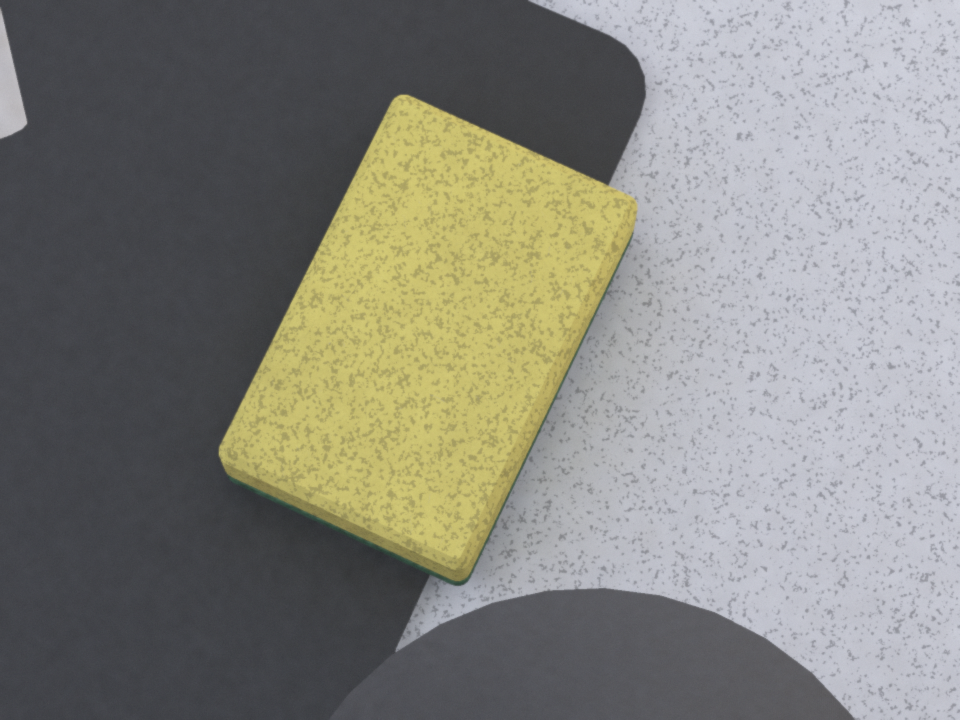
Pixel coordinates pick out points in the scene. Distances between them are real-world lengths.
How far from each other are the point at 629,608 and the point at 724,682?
2.2 centimetres

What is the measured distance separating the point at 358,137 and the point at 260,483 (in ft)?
0.272

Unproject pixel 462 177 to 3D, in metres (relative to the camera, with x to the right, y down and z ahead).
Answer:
(-0.004, -0.038, 0.657)

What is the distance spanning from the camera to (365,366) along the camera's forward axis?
2.127 feet

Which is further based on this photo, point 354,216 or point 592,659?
point 354,216

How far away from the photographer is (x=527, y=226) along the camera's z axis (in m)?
0.655

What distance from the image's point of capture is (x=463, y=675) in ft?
1.344

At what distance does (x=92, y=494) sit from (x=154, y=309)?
4.2 centimetres

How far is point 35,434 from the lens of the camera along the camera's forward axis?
26.37 inches

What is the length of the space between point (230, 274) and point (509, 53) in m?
0.077

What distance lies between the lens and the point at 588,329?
2.207 feet

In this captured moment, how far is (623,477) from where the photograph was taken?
67.0cm

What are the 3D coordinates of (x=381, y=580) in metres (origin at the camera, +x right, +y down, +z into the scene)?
(-0.021, 0.046, 0.663)

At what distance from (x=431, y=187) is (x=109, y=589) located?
10.7 cm

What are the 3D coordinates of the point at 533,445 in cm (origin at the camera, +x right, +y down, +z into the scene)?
(1.1, 1.8, 66.8)

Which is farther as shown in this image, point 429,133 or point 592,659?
point 429,133

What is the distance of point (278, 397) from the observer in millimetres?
647

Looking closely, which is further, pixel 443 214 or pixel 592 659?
pixel 443 214

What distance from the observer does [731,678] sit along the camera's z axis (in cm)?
40.9

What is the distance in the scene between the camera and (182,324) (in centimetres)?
67.5
